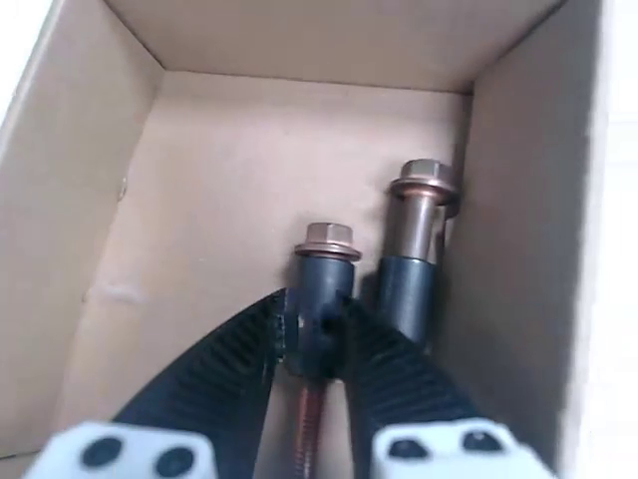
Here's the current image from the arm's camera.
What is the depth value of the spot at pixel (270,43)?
I'd estimate 15.6 cm.
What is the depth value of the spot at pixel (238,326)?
I'd estimate 11.5 cm.
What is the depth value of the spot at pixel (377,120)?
I'd estimate 16.2 cm.
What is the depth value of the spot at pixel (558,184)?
I'd estimate 9.8 cm.
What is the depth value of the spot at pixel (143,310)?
I'd estimate 15.9 cm.
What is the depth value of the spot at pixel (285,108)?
I'd estimate 17.1 cm.
